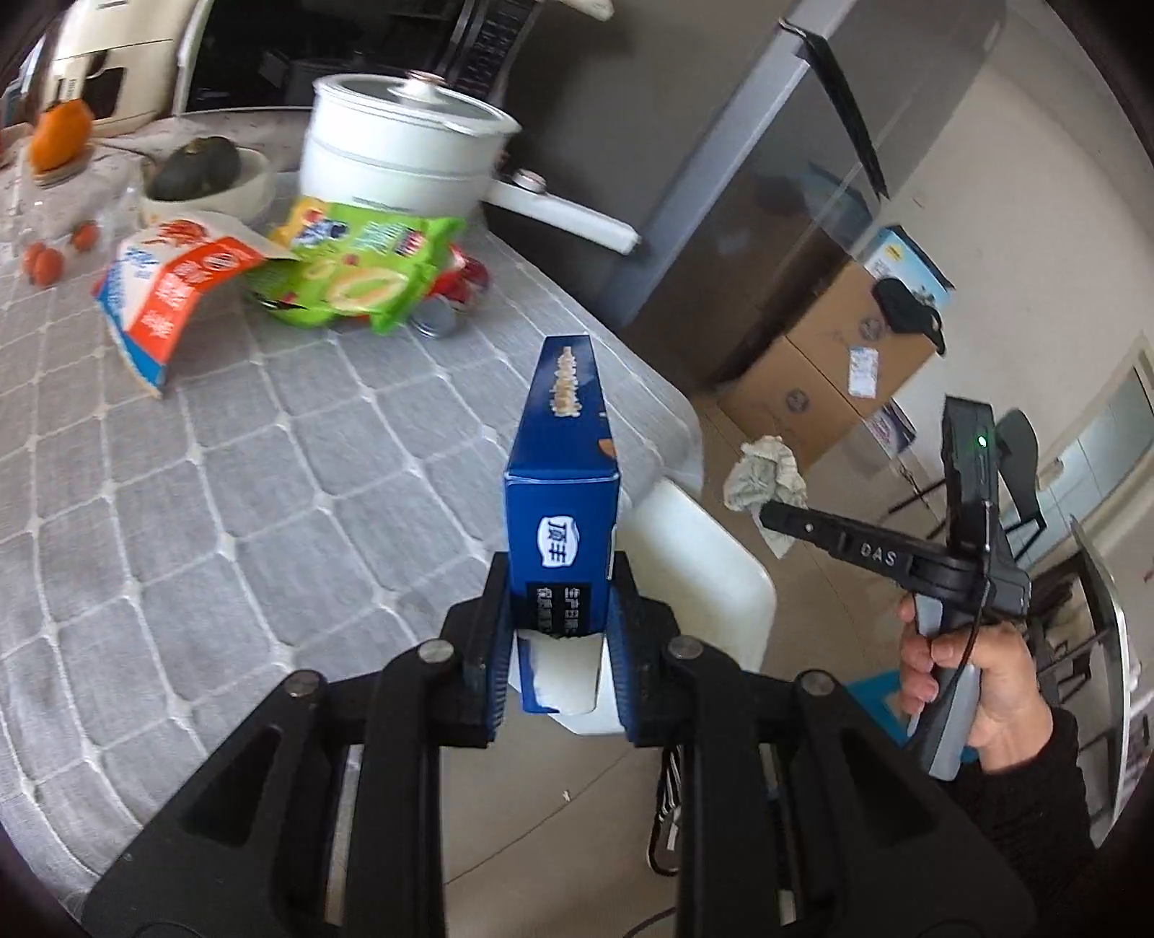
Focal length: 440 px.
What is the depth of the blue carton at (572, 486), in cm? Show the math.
Actual size ≈ 2.3 cm
Endpoints: (504, 486), (618, 486)
Size in pixels = 618 - 504 = 114 px
Distance from the camera = focal length × actual size / size in pixels = 440 × 2.3 / 114 = 8.9 cm
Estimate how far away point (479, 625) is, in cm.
8.6
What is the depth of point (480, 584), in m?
0.267
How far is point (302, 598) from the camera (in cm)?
20.7
